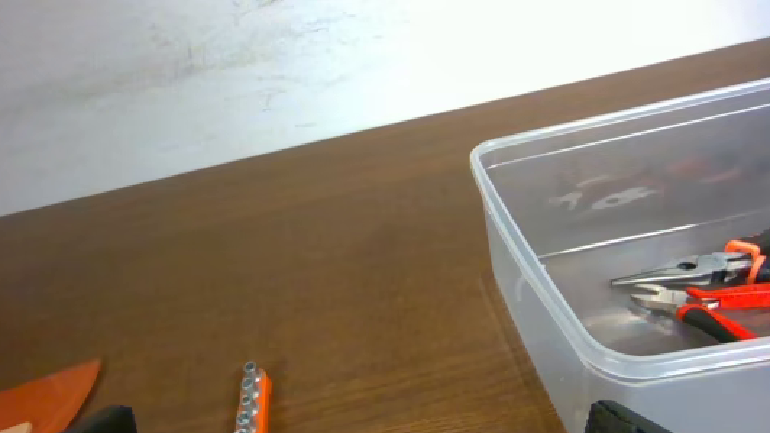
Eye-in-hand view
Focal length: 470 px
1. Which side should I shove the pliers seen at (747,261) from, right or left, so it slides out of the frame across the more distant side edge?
right
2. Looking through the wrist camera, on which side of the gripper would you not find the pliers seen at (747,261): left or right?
left
